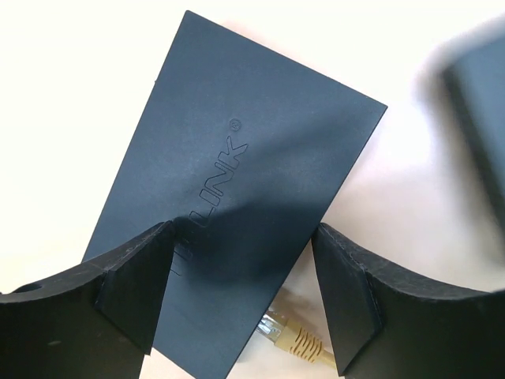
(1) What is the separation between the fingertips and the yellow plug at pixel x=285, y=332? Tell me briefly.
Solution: Around 5.8 centimeters to the yellow plug at pixel x=285, y=332.
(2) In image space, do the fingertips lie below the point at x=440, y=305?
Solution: No.
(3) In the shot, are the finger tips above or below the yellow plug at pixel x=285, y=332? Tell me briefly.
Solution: In the shot, the finger tips are above the yellow plug at pixel x=285, y=332.
